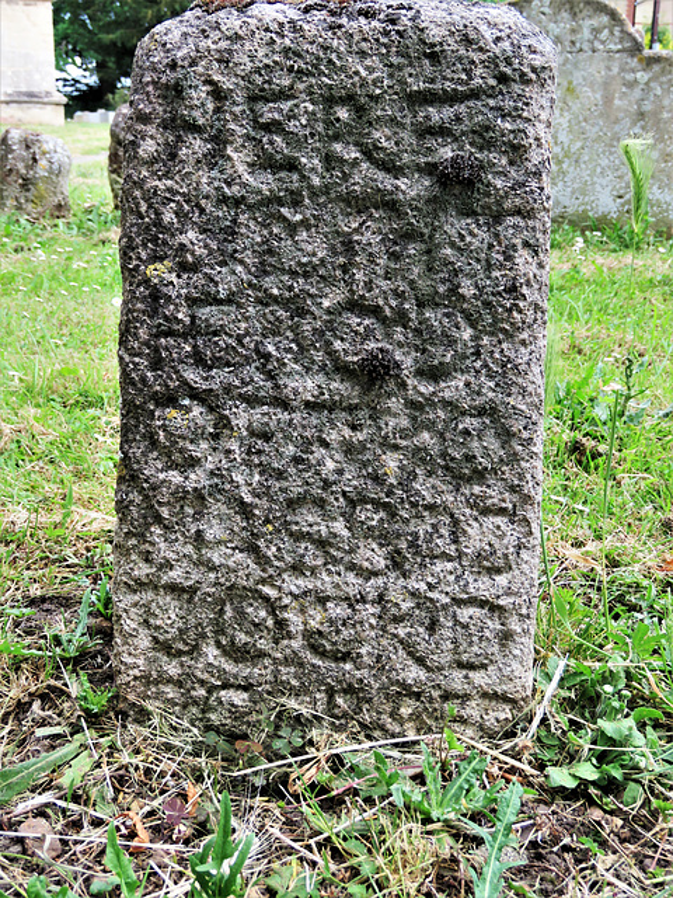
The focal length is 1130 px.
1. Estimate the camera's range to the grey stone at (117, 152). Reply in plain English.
The camera is separated from the grey stone at (117, 152) by 149.5 inches.
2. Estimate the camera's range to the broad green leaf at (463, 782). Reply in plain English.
The camera is separated from the broad green leaf at (463, 782) by 43.1 inches.
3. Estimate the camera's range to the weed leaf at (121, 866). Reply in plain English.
The camera is separated from the weed leaf at (121, 866) by 39.6 inches.
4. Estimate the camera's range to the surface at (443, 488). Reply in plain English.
The camera is separated from the surface at (443, 488) by 44.5 inches.
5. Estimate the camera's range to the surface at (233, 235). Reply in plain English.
The camera is separated from the surface at (233, 235) by 43.0 inches.
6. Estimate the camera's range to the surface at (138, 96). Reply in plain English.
The camera is separated from the surface at (138, 96) by 42.7 inches.
